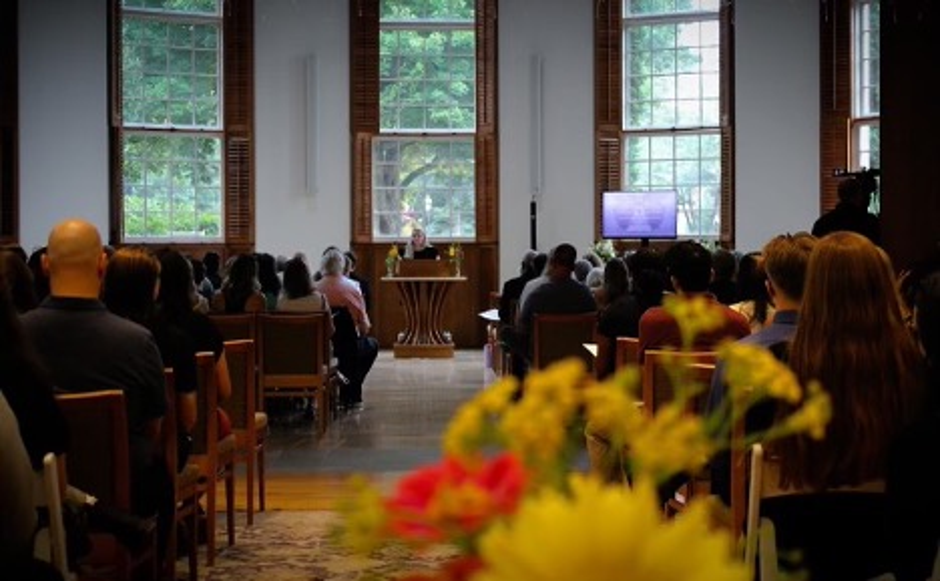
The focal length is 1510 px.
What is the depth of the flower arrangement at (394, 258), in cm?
1553.9
